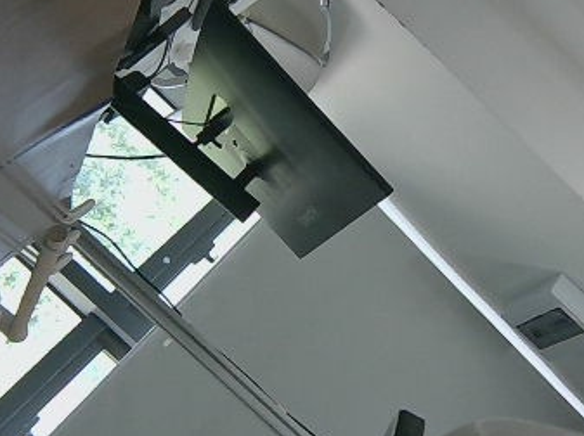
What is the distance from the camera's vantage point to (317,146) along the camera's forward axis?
1.007 meters

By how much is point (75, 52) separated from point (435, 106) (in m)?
1.738

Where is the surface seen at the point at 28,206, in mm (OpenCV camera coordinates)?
(-187, -8, 590)

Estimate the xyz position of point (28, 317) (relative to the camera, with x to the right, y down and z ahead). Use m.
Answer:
(-0.229, 0.087, 0.724)

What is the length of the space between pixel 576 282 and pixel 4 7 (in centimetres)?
224.9

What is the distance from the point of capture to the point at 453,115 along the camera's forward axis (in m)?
2.421

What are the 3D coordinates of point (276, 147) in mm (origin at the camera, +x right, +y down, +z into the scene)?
(-21, -96, 1100)

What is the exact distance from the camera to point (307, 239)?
4.207 ft

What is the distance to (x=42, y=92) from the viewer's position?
0.859 m

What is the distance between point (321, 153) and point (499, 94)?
4.794ft

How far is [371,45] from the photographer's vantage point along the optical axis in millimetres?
2448

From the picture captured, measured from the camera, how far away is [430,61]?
2.331 metres

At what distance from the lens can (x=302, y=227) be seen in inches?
49.43

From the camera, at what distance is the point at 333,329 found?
270.1 cm

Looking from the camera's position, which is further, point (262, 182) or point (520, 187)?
point (520, 187)

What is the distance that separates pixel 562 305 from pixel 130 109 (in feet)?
5.819

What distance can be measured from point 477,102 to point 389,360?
940mm

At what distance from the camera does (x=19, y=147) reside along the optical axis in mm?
941

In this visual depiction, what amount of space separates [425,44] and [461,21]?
16.1cm
